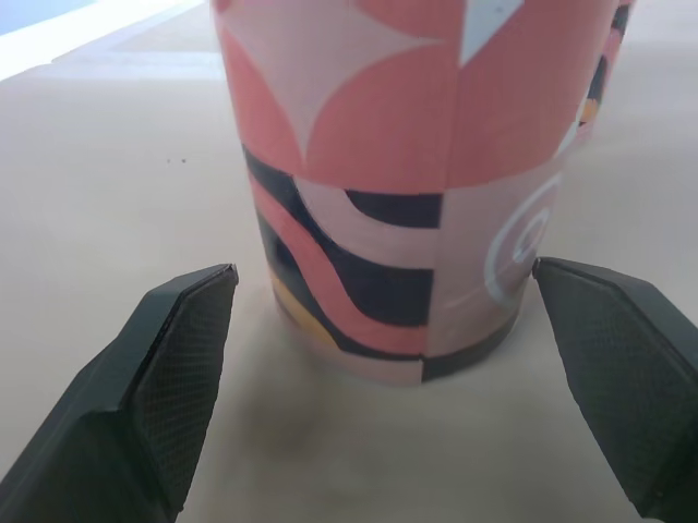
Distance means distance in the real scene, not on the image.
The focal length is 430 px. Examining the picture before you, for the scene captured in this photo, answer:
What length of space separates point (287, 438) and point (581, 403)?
0.196 feet

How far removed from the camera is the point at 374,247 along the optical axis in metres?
0.078

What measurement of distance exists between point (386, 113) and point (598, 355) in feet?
0.184

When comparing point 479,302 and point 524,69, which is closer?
point 524,69

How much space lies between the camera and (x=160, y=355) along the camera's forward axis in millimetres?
63

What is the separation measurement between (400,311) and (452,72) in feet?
0.152

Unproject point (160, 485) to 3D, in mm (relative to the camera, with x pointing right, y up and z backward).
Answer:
(-28, -33, -63)

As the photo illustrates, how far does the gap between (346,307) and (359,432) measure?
0.028 meters

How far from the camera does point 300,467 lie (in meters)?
0.087

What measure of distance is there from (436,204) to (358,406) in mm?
53

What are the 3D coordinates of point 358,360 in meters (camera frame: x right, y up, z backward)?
(0.002, -0.023, -0.101)

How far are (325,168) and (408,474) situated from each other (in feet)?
0.206

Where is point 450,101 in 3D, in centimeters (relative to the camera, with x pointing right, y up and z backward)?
(1.4, 2.3, -6.1)

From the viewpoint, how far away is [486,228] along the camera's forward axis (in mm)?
76

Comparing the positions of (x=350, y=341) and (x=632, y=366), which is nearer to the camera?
(x=632, y=366)

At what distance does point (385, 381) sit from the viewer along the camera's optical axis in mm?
104

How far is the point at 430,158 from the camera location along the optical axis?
6.6 cm

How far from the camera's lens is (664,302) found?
0.222ft

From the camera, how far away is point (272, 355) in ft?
0.361

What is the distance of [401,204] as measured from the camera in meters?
0.071

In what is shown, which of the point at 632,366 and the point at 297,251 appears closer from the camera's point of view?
the point at 632,366
